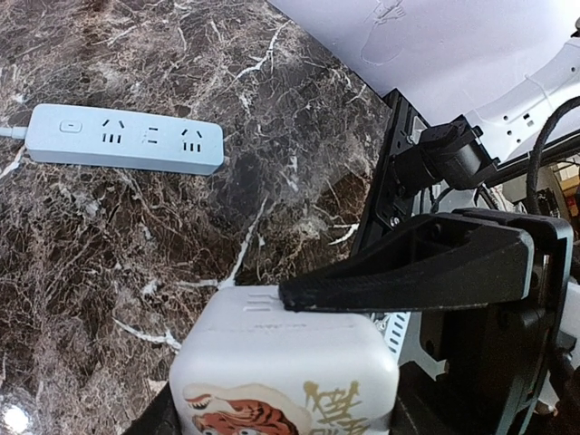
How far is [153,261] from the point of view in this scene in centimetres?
23.8

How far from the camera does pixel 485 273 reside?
0.252ft

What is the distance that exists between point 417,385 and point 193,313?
205mm

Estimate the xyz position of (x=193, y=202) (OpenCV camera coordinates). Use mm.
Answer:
(-80, -14, 272)

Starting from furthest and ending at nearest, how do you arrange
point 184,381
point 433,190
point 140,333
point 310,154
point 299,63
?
point 433,190
point 299,63
point 310,154
point 140,333
point 184,381

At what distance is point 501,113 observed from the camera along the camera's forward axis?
28.4cm

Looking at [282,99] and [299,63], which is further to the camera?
[299,63]

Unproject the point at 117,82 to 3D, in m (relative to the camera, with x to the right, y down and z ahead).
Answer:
(-0.164, -0.136, 0.260)

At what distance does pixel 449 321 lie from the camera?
0.395 feet

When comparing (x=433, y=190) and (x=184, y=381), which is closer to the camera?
(x=184, y=381)

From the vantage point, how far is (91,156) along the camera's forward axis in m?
0.212

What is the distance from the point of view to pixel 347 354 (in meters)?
0.065

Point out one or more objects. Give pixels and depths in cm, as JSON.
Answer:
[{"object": "pale blue power strip", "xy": [122, 138], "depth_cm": 22.3}, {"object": "white plug", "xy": [290, 372], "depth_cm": 6.3}, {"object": "table", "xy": [137, 273], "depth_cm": 22.8}]

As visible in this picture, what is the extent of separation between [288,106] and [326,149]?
0.072m

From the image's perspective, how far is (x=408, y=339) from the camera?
0.363 meters

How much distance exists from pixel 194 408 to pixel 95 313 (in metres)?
0.185

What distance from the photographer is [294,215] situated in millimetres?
326

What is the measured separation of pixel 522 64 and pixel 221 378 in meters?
0.662
